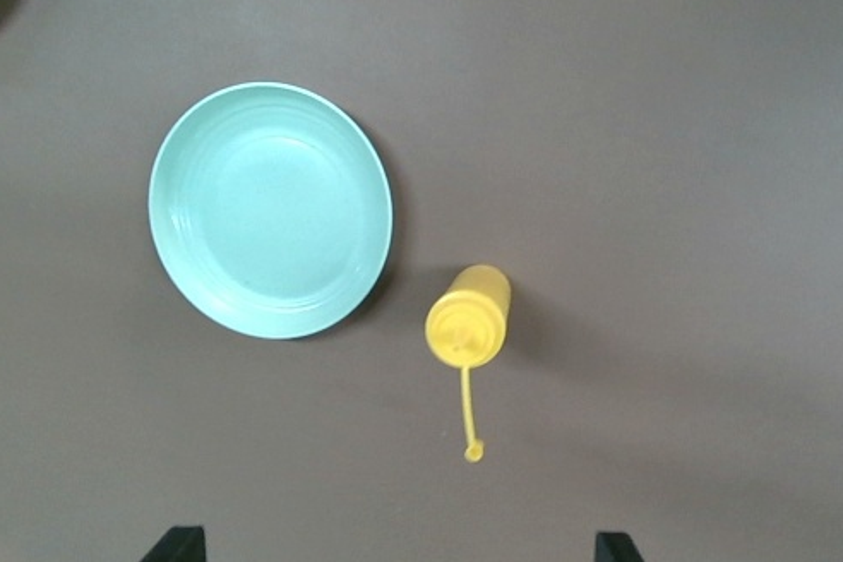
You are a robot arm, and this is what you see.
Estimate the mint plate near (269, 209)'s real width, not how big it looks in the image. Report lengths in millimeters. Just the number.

199

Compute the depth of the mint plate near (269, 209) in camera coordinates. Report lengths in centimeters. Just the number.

53.6

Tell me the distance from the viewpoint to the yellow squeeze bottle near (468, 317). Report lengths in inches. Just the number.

15.4

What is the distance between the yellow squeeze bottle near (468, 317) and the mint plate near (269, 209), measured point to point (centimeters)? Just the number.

23.0

